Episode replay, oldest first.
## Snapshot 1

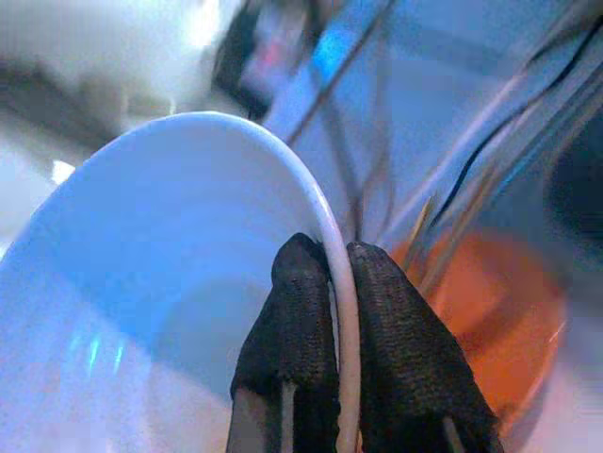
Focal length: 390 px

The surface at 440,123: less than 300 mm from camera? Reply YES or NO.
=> NO
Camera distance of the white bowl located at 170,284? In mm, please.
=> About 159 mm
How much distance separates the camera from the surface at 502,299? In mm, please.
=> About 269 mm
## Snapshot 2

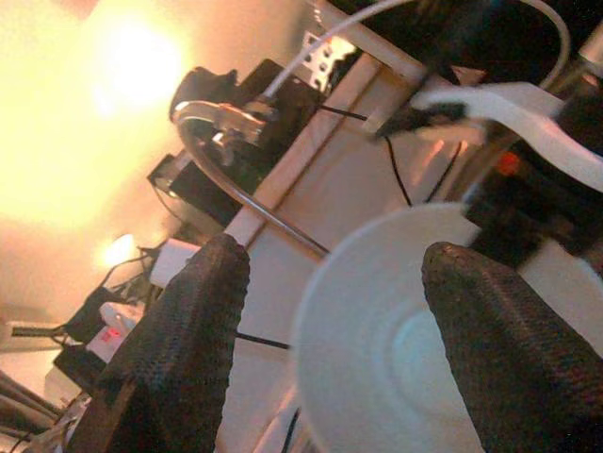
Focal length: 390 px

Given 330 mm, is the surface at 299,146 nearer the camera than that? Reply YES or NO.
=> NO
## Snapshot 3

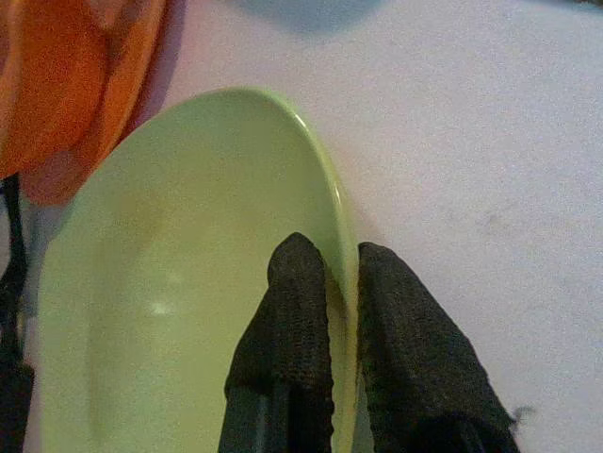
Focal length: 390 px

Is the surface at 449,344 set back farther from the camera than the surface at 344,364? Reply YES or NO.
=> NO
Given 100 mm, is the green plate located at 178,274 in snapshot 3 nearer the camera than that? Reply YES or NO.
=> NO
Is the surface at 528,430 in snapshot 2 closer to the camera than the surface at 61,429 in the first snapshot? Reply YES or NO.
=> YES
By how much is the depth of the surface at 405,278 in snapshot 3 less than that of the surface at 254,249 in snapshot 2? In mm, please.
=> 476 mm
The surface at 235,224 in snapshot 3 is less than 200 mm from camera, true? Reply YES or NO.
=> YES
